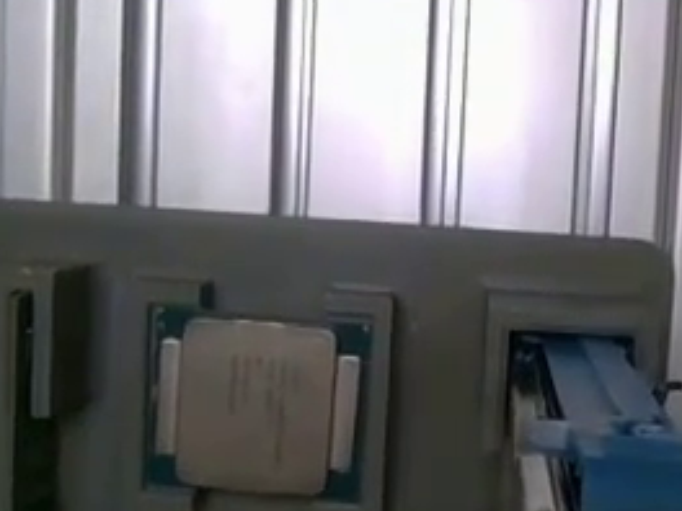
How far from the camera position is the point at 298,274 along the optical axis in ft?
0.851

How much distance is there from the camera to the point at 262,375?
0.250 metres

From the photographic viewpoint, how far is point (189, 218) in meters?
0.264

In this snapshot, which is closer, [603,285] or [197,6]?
[603,285]

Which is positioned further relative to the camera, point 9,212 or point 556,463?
point 9,212

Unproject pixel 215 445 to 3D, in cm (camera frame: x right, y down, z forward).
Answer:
(-2.9, 4.6, 25.4)

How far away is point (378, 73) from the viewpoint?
0.263 meters

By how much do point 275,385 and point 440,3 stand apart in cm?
10.4

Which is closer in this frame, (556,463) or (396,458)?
(556,463)

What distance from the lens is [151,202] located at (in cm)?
27.6

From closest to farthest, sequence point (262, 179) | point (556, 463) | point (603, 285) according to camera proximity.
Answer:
point (556, 463) → point (603, 285) → point (262, 179)

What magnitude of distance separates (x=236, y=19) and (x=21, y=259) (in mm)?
80

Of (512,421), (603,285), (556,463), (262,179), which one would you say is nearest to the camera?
(556,463)

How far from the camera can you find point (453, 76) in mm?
261

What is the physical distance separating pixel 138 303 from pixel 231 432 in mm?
40

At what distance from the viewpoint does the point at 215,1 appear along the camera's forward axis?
0.268 meters

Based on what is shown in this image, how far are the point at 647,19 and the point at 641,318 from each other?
77mm

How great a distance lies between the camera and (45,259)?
10.57 inches

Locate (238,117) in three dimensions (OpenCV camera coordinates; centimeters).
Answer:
(-2.5, -3.5, 26.9)

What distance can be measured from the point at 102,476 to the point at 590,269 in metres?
0.134

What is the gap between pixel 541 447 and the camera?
0.149 meters

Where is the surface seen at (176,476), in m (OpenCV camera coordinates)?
(-0.039, 0.054, 0.260)

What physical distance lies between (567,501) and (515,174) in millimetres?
141
